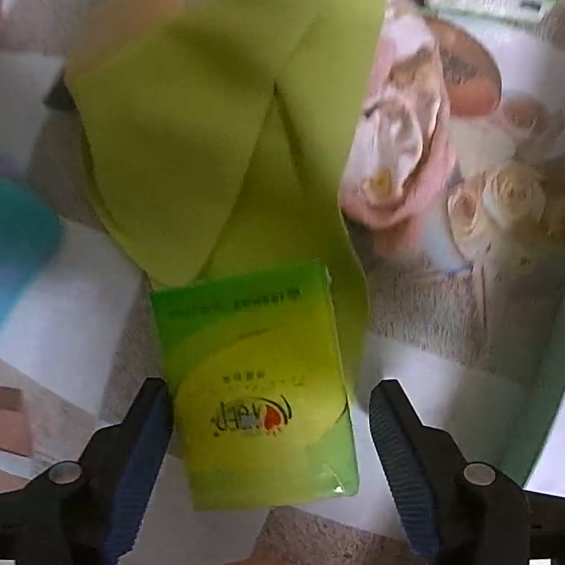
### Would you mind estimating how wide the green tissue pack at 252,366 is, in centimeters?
About 4.3 centimeters.

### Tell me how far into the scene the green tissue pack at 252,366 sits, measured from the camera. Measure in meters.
About 0.106 meters.

